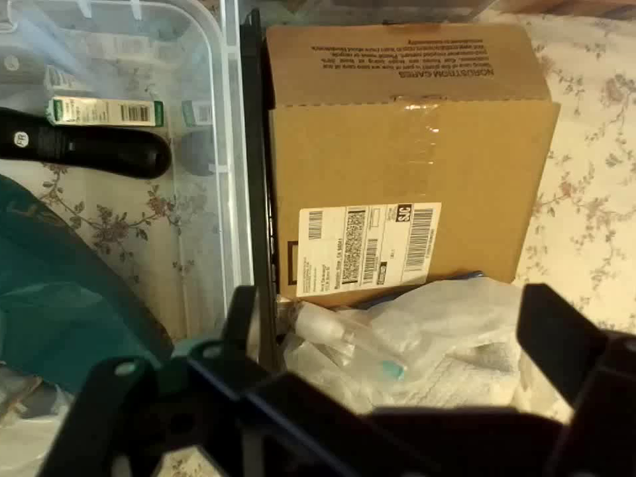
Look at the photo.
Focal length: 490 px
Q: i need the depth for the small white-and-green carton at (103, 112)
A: 19.9 inches
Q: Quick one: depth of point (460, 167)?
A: 19.6 inches
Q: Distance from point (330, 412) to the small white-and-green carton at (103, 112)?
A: 19.8 inches
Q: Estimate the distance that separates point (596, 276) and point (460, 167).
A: 13.9 inches
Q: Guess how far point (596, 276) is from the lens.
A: 27.9 inches
